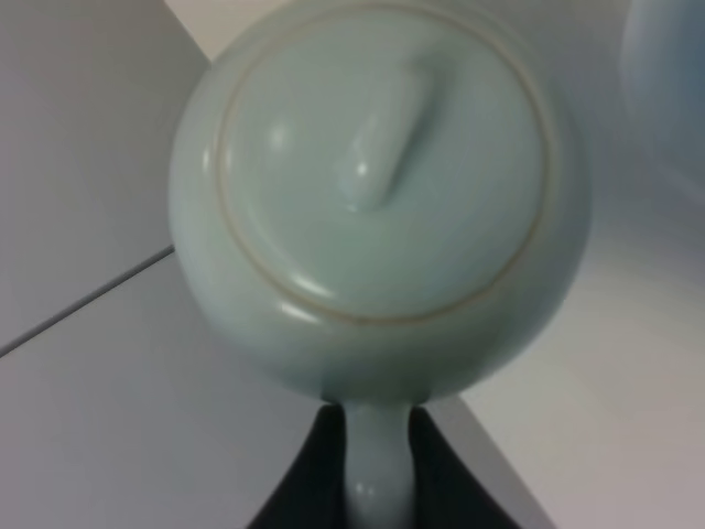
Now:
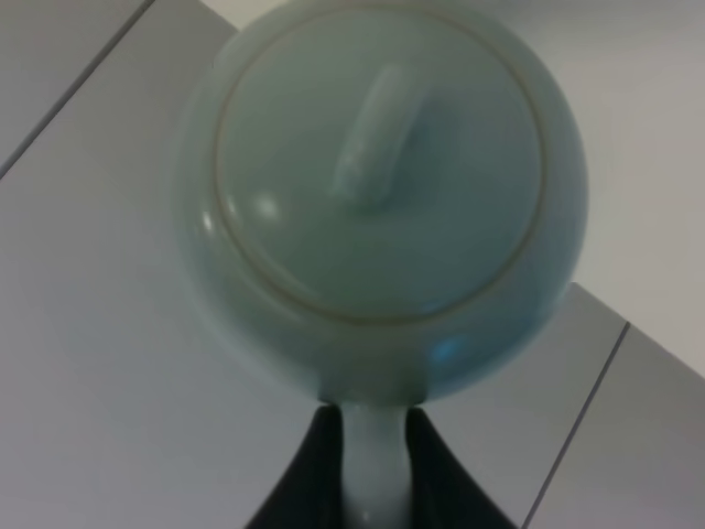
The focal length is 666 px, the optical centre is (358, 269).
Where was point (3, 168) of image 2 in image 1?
[83, 299]
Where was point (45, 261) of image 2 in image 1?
[86, 404]
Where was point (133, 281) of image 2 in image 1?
[164, 450]
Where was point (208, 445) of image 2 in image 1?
out of view
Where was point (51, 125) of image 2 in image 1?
[144, 272]
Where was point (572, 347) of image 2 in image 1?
out of view
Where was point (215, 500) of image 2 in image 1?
out of view
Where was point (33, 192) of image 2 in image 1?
[102, 331]
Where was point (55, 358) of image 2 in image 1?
[56, 511]
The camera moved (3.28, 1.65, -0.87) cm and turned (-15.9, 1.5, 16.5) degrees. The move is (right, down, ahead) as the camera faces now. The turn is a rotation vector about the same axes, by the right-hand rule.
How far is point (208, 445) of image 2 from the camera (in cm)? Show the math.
Same point in image 1: out of view, so can't triangulate
Depth ≈ 38.0 cm
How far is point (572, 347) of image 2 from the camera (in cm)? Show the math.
Same point in image 1: out of view, so can't triangulate
Depth ≈ 36.9 cm
